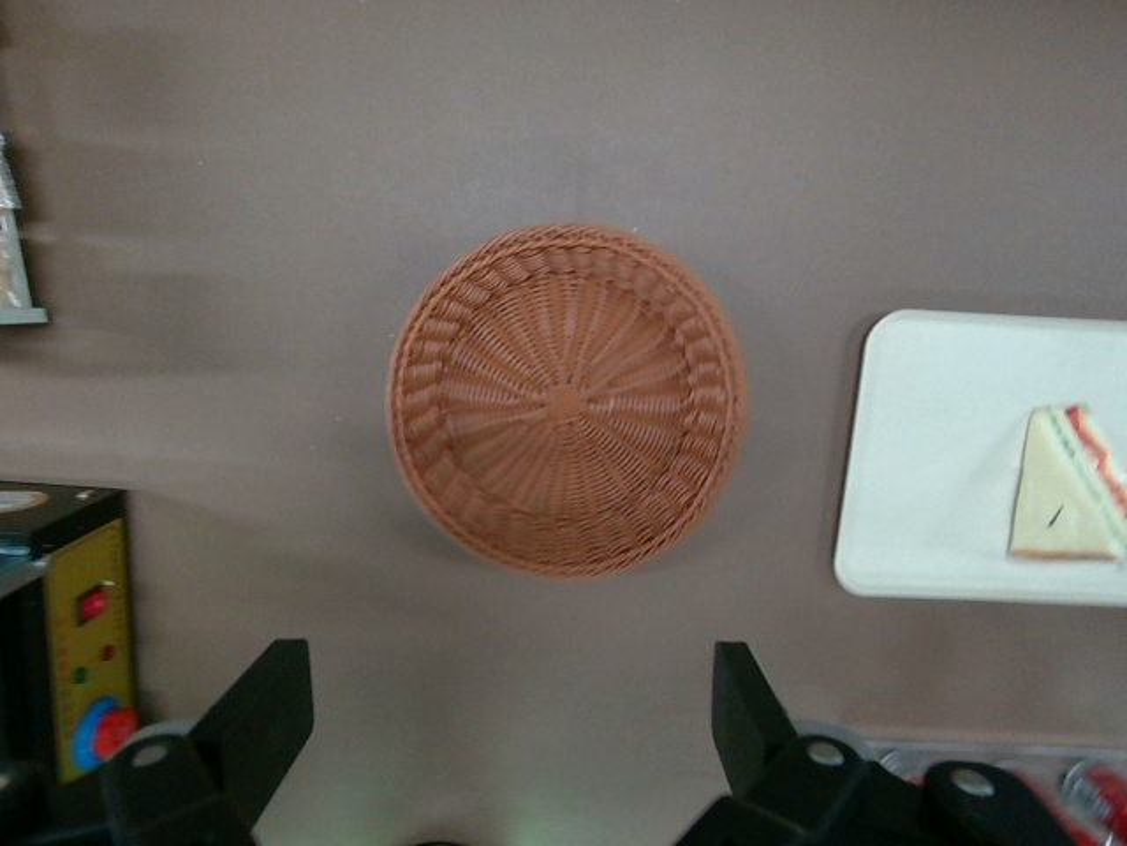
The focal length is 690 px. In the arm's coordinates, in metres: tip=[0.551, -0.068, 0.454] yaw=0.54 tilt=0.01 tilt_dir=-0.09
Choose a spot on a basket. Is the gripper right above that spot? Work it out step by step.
Basket: pixel (566, 383)
Where the gripper would land: (546, 405)
Error right in the image ≈ 0.017 m
Error up in the image ≈ 0.019 m
Image right, in the arm's axes = (cos(yaw), sin(yaw)) = (cos(0.54), sin(0.54)) = (0.858, 0.514)
Image up, in the arm's axes = (-sin(yaw), cos(yaw)) = (-0.514, 0.858)
Move = error right * image right + error up * image up = 0.017 * (0.858, 0.514) + 0.019 * (-0.514, 0.858) = (0.005, 0.025) m
New position = tip + move = (0.551, -0.068) + (0.005, 0.025) = (0.556, -0.043) m
Distance to move = sqrt(0.005^2 + 0.025^2) = 0.025 m
Lined up (within 0.02 m)? 0.025 >= 0.02, so no
